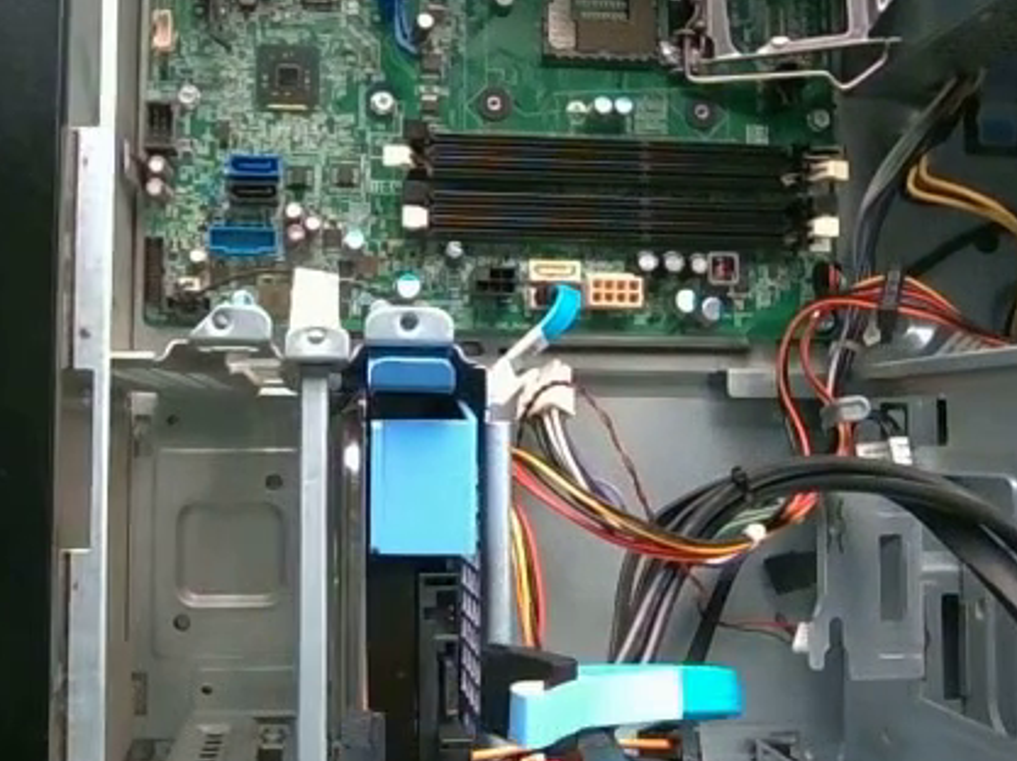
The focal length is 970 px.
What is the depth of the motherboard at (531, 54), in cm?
34.4
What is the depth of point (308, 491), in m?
0.19
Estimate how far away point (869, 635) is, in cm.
30.2
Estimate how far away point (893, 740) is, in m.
0.32
